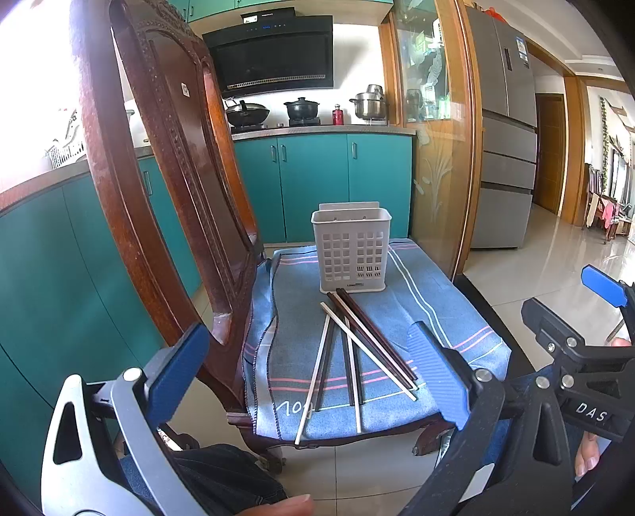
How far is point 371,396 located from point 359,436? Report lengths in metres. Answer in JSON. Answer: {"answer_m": 0.056}
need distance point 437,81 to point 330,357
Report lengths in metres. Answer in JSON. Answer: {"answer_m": 1.327}
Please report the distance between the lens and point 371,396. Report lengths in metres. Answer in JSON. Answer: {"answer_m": 0.270}
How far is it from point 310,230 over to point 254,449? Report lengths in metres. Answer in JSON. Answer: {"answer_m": 1.379}
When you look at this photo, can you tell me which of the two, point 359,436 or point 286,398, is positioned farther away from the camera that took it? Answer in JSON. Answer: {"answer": "point 286,398"}
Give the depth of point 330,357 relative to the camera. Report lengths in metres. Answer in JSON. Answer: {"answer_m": 0.339}
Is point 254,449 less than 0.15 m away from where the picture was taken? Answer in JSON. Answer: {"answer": false}
